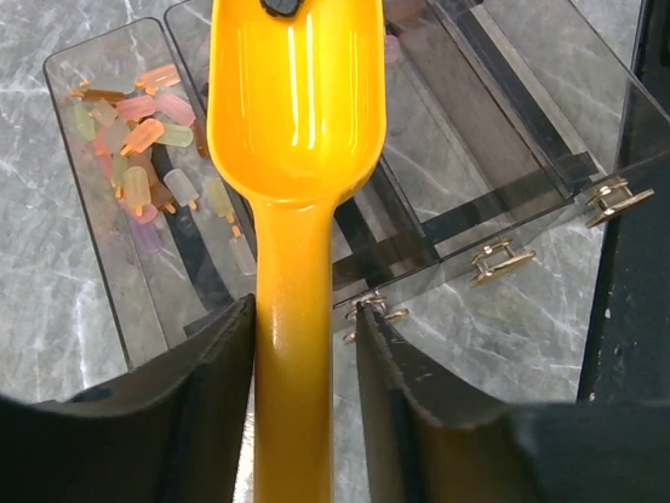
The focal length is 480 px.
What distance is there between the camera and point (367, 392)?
0.111 meters

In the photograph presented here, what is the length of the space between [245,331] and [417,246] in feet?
0.655

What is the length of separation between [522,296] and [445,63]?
160mm

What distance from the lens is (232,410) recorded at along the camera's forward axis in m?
0.111

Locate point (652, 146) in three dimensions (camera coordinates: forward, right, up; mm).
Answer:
(331, 220, 73)

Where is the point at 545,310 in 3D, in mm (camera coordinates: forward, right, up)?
(295, 130, -37)

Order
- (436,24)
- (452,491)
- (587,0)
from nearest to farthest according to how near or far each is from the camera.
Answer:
1. (452,491)
2. (436,24)
3. (587,0)

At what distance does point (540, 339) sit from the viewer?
0.948 ft

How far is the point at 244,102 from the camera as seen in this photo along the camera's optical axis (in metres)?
0.172

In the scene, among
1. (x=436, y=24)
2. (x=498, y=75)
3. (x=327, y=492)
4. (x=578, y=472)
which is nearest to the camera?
(x=578, y=472)

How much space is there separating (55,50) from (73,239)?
0.545 feet

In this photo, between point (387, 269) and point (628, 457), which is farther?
point (387, 269)

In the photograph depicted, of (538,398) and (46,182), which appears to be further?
(46,182)

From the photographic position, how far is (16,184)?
1.081ft

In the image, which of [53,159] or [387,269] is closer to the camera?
[387,269]

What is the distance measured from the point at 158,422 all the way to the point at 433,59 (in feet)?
1.058

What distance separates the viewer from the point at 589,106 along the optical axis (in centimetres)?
34.3

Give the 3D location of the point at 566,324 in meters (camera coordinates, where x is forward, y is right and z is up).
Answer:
(0.292, 0.142, -0.045)

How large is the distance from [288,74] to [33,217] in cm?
24.3

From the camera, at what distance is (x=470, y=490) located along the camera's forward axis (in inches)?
1.85

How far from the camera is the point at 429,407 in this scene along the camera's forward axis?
0.073 m

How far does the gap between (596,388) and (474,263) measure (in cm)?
10.3

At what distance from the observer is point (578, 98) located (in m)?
0.345
